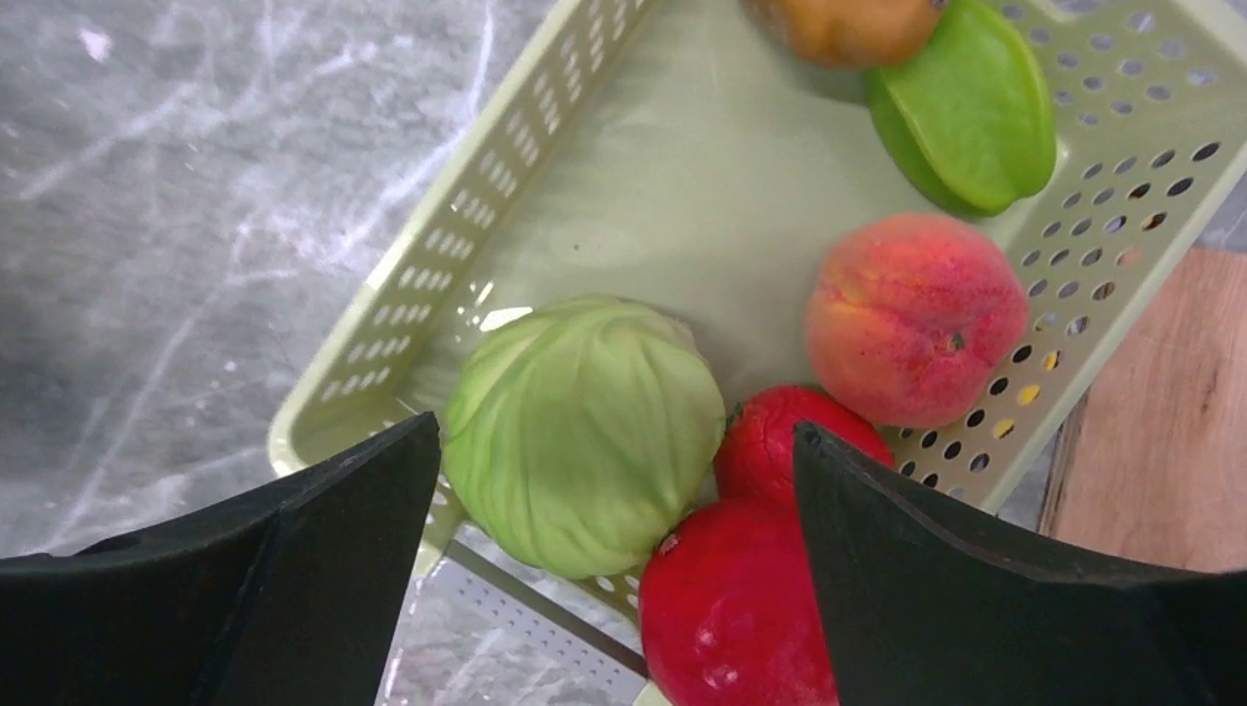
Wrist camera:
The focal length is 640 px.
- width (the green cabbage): 8.6 cm
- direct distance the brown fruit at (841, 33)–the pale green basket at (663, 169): 8.7 cm
